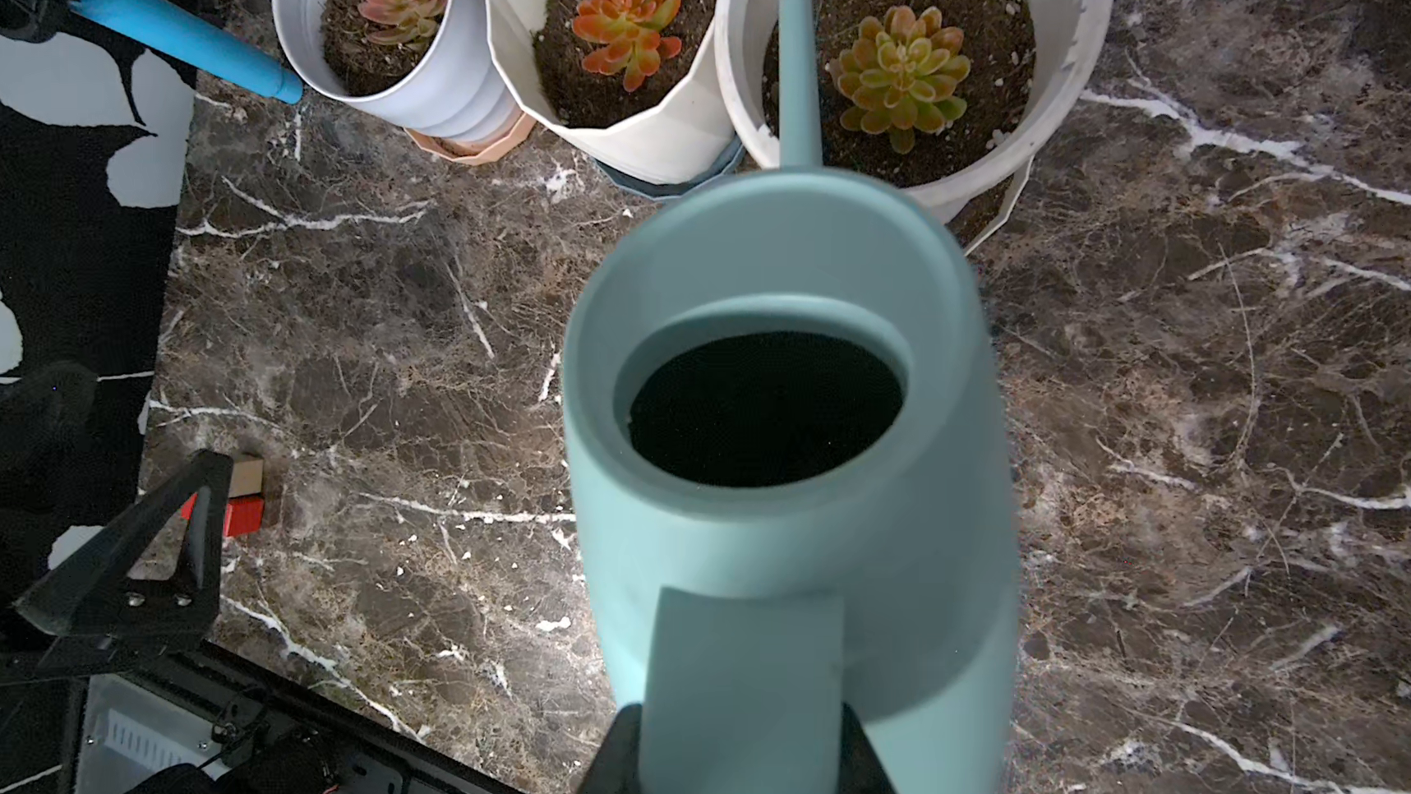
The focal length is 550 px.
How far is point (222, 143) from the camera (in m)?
0.515
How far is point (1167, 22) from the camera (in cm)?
34.3
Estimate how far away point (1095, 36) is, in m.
0.226
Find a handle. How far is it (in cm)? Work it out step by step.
Pixel: (737, 767)
Endpoints: (640, 736), (839, 744)
Size in the image = sqrt((839 - 640)^2 + (744 - 736)^2) = 199 px
Actual size: about 2.6 cm
Distance = focal length * actual size / size in the image = 550 * 2.6 / 199 = 7.2 cm
